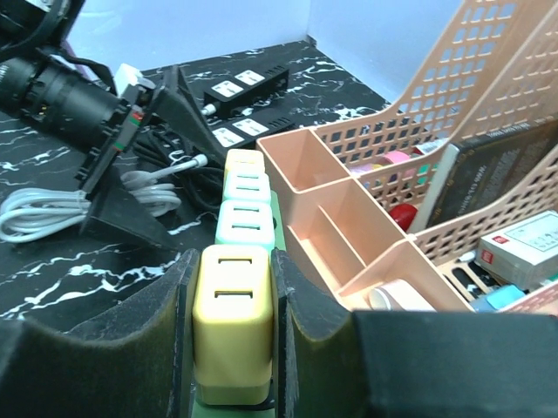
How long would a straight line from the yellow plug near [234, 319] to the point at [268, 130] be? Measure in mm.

That's roughly 447 mm.

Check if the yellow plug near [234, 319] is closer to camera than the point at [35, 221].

Yes.

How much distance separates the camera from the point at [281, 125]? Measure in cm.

The camera is 55.6 cm from the point at [281, 125].

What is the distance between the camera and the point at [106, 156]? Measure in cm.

Looks like 27.3 cm.

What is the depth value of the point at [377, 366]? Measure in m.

Depth: 0.032 m.

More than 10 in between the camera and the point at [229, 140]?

Yes.

